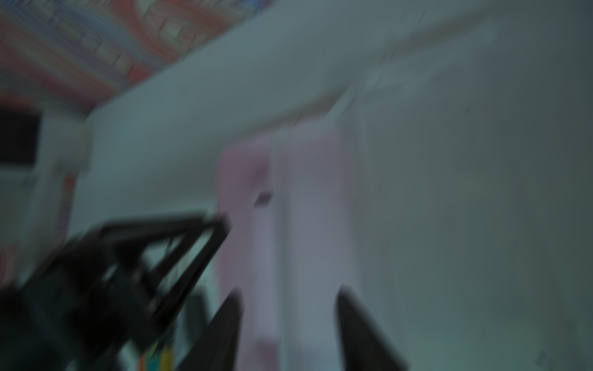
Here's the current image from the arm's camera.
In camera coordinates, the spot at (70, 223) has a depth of 55.7 cm.
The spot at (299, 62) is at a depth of 32.2 cm.
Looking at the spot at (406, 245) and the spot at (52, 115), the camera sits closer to the spot at (52, 115).
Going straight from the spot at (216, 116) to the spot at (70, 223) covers 52.7 cm.
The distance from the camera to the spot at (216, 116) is 38.4 cm.
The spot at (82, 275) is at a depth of 11.4 cm.
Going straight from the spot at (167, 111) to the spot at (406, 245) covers 49.7 cm.
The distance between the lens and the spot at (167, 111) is 45.4 cm.
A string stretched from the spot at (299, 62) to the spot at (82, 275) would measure 33.5 cm.
